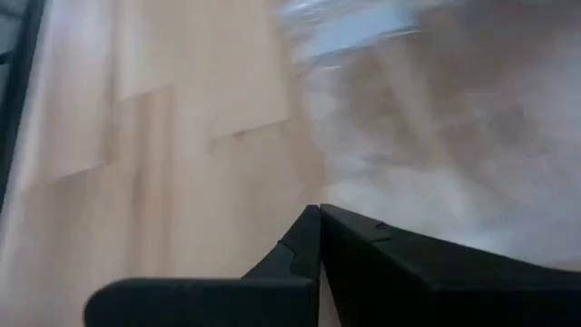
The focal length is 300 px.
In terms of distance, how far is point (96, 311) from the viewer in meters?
0.035

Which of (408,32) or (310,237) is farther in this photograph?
(408,32)

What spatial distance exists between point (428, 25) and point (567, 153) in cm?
8.0

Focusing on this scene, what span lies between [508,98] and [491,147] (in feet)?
0.079

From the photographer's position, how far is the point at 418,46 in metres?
0.138

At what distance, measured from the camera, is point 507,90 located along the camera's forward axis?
0.123 m

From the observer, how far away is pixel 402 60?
137 millimetres

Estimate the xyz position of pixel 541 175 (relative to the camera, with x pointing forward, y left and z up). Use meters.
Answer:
(0.109, -0.094, -0.004)

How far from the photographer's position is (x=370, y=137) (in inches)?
5.07

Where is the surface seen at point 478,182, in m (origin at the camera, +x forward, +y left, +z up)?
(0.113, -0.073, -0.006)

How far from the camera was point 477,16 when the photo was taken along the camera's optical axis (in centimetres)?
13.8

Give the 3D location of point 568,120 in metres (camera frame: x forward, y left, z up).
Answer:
(0.114, -0.108, 0.018)

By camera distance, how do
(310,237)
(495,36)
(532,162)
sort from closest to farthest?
(310,237)
(532,162)
(495,36)

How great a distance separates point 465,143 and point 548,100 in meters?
0.038

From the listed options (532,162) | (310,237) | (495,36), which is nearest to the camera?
(310,237)

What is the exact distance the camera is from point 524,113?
11.8 centimetres

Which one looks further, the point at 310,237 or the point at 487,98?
the point at 487,98

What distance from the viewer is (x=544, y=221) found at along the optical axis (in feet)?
0.340

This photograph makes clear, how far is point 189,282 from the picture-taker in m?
0.034

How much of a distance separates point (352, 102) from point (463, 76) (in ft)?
0.161

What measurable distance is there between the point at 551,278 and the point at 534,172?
0.293 ft

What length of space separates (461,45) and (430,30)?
0.016 metres

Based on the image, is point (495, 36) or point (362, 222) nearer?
point (362, 222)
